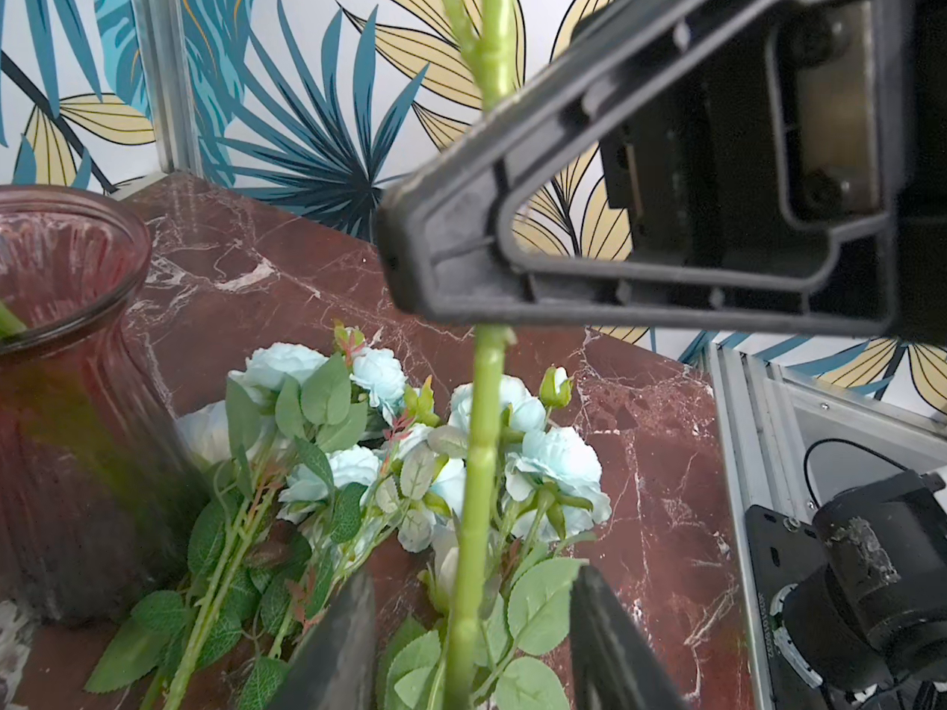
Operator: From the camera's view, to reach the green stem at x=490, y=345, which way must the vase at x=92, y=494 travel horizontally?
Robot: Right.
Operator: Depth check: is the vase at x=92, y=494 closer to or farther from the camera than the green stem at x=490, y=345 is? Answer closer or farther.
Robot: Farther.
Operator: Which vertical direction, in this photo, should the gripper move to put distance between itself and the green stem at x=490, y=345?
Robot: Down.
